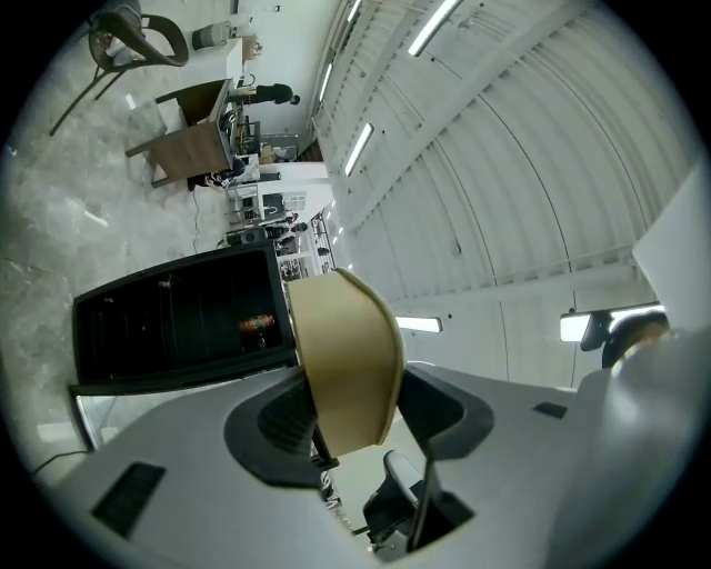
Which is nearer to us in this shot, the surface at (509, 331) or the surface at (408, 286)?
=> the surface at (509, 331)
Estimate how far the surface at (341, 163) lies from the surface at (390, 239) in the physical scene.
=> 2.51 meters
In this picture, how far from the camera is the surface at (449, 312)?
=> 1.91 meters
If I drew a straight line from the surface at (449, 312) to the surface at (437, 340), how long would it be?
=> 0.52 meters
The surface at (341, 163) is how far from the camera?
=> 3.58 meters
